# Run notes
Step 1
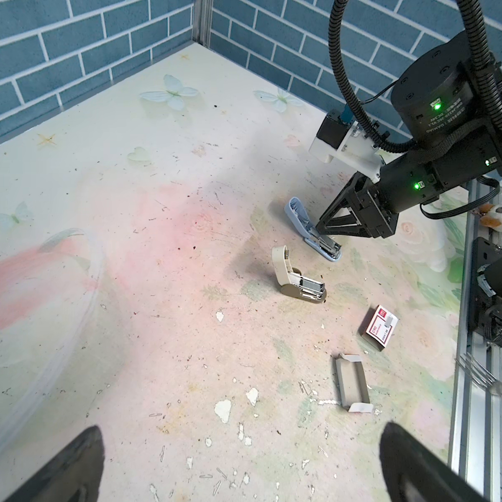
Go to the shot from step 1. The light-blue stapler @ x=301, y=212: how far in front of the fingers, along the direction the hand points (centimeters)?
38.2 centimetres
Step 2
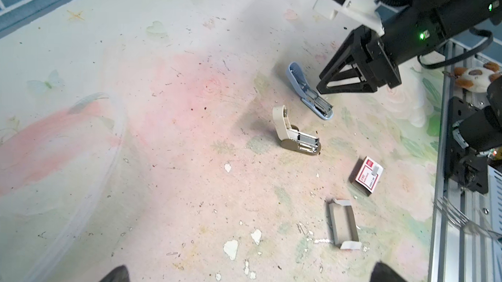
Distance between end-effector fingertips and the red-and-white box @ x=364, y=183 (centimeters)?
32.3 centimetres
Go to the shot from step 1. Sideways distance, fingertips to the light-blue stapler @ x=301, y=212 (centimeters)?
right: 10.4 centimetres
